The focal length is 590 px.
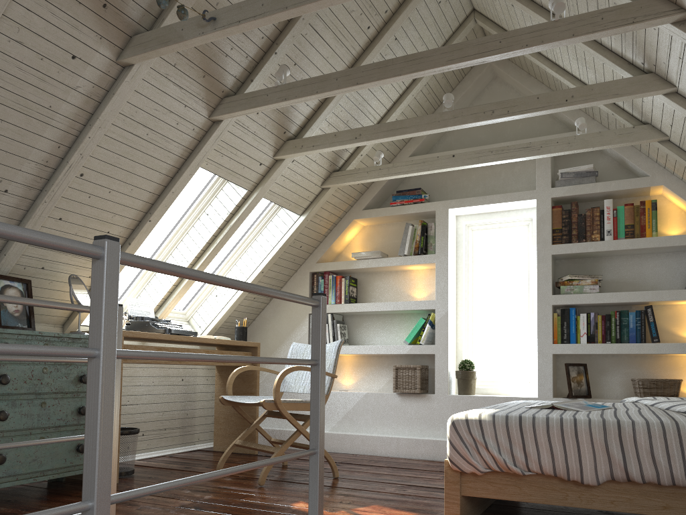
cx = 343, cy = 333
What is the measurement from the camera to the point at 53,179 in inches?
104

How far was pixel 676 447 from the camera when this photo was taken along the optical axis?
6.16 ft

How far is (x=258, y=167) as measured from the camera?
11.5 feet

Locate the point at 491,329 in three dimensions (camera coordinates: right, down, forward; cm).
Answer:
(110, -3, 438)

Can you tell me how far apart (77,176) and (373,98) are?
190 centimetres

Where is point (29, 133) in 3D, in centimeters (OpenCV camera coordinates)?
(-130, -83, 244)

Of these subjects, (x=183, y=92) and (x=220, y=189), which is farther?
(x=220, y=189)

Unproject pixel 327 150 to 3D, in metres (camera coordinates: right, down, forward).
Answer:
(-0.09, -1.06, 3.40)

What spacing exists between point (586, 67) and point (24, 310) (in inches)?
124

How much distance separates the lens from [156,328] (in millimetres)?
3471

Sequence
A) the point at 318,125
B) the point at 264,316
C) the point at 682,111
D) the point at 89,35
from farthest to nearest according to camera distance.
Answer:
the point at 264,316
the point at 318,125
the point at 682,111
the point at 89,35

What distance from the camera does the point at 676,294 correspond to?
140 inches

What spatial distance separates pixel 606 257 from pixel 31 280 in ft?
11.3

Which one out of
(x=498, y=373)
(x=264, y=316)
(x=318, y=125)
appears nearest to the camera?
(x=318, y=125)

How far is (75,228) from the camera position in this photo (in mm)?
2966

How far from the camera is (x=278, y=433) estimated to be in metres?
4.63

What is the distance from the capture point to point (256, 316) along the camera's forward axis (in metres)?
4.87

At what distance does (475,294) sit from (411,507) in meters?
2.23

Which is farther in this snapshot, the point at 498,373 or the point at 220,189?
the point at 498,373

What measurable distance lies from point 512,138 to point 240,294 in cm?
228

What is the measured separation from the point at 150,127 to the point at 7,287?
3.29 feet

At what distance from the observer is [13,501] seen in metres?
2.63

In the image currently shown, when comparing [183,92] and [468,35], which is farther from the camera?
[468,35]
